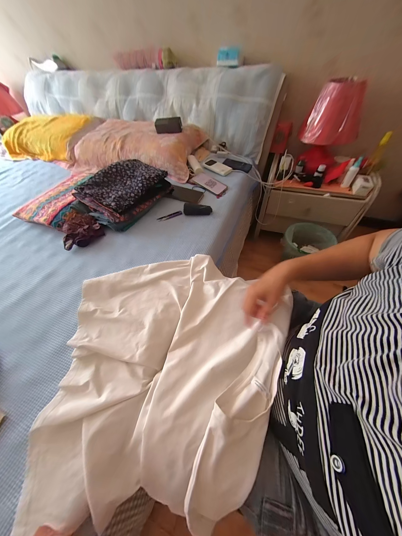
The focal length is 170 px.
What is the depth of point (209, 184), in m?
0.791
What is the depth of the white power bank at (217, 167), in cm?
87.2
